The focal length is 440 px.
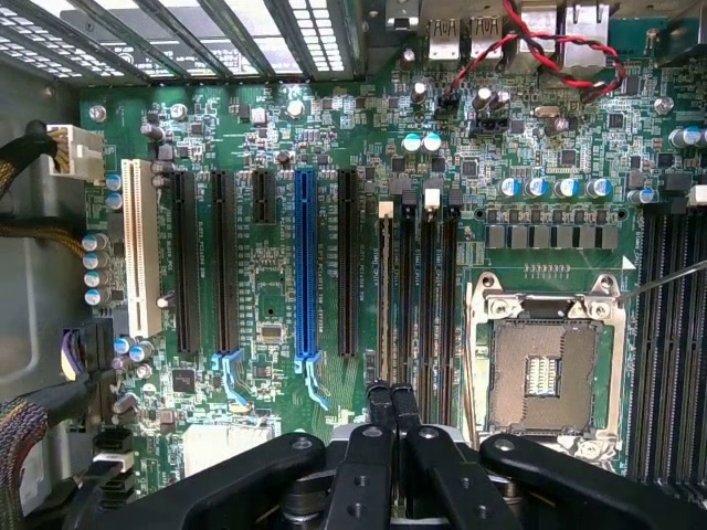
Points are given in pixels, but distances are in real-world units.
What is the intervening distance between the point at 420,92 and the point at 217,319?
0.146 metres

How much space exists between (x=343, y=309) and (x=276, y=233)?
5.0cm

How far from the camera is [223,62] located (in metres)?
0.189

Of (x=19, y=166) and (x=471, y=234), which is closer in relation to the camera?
(x=19, y=166)

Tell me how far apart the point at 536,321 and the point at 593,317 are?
2.6cm

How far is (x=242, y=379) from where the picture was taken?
225 millimetres

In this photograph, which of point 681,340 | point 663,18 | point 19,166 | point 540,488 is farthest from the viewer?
point 681,340

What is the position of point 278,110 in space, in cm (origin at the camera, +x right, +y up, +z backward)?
(-3.6, 7.7, -21.0)

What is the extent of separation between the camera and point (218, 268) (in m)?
0.214

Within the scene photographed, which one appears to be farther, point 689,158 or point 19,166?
point 689,158

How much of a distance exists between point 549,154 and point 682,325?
0.341ft

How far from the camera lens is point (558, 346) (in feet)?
0.688

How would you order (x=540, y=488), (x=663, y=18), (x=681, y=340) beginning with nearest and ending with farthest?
(x=540, y=488)
(x=663, y=18)
(x=681, y=340)

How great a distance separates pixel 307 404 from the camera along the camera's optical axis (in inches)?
8.80

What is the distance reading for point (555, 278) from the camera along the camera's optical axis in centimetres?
20.8

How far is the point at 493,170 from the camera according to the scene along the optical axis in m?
0.206

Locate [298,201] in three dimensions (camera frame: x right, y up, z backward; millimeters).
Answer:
(-25, 32, -204)

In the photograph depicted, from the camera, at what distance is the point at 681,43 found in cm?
18.2

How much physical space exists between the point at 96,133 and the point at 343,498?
218 mm

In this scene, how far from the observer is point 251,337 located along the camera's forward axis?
22.2 cm

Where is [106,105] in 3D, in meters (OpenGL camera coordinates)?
(-0.123, 0.082, -0.215)

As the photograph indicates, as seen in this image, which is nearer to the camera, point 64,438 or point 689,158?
point 689,158
